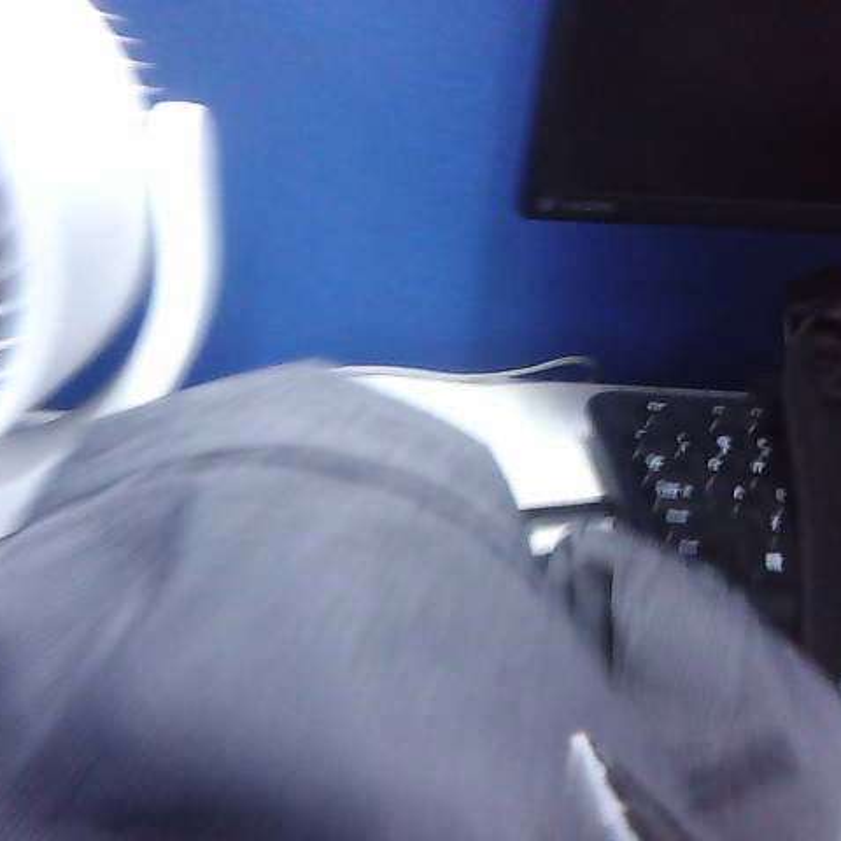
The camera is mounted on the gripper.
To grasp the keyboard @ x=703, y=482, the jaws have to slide right.
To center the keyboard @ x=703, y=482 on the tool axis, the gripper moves 6.6 in to the right and 4.5 in down.
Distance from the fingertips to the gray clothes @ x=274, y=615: 2.0 in.
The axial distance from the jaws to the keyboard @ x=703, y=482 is 9.2 in.
